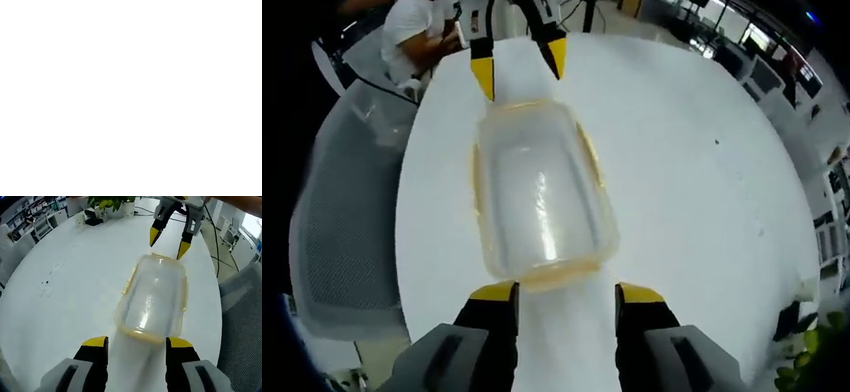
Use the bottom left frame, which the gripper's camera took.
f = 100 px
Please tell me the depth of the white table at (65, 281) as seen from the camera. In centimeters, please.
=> 28.2
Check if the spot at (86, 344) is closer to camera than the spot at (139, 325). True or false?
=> true
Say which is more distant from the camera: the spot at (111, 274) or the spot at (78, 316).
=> spot at (111, 274)
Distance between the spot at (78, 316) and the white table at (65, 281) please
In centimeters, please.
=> 13.4
